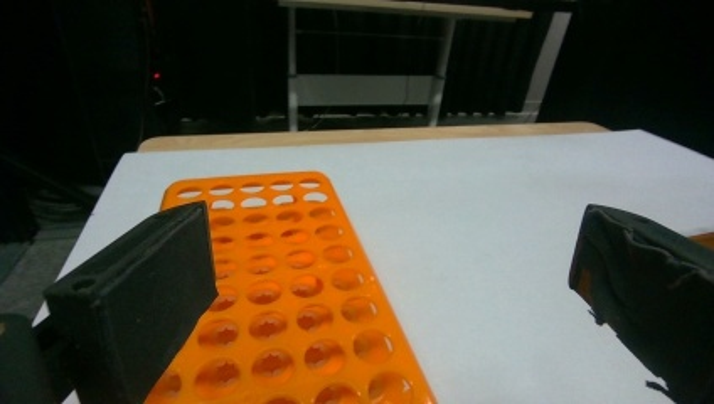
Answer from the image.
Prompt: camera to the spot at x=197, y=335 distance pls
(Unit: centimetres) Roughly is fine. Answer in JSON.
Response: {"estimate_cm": 17}

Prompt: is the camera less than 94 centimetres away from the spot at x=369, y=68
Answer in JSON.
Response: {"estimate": false}

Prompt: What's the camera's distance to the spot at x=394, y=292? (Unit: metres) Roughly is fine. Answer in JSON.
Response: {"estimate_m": 0.27}

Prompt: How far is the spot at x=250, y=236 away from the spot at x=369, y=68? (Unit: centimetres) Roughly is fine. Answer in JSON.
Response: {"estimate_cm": 197}

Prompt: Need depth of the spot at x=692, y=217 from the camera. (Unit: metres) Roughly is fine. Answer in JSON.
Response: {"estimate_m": 0.39}

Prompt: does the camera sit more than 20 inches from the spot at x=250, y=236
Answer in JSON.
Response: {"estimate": false}

